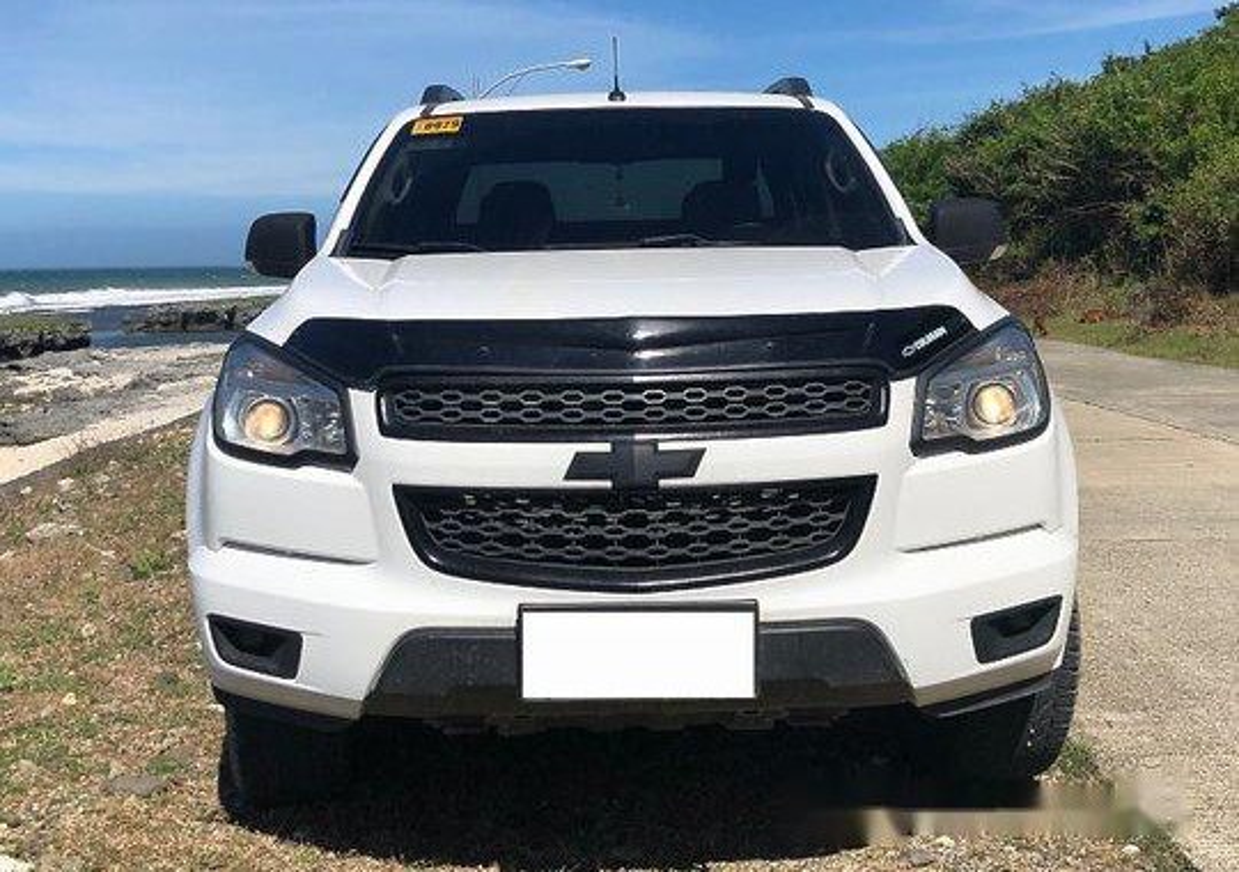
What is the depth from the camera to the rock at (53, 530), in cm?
729.3
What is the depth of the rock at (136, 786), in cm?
354.5
